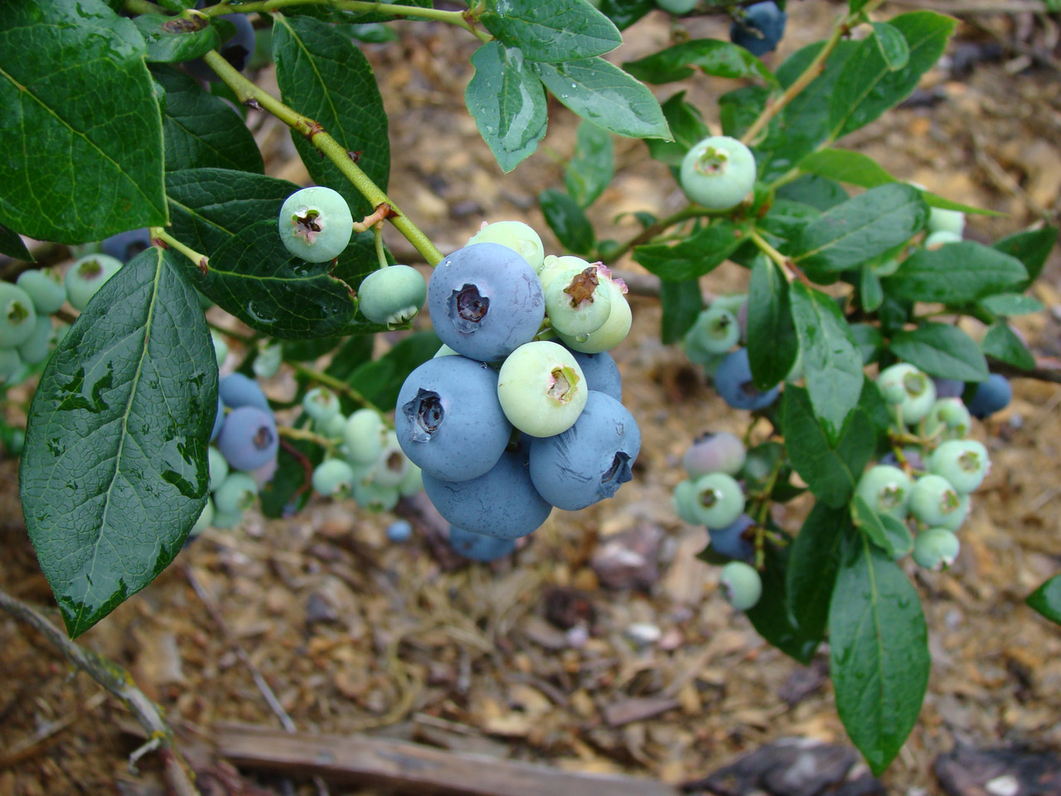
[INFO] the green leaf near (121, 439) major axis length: 0.05 m
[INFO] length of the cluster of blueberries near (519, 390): 0.04 m
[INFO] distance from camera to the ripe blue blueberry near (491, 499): 0.14 m
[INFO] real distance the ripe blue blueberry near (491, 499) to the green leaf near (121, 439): 0.05 m
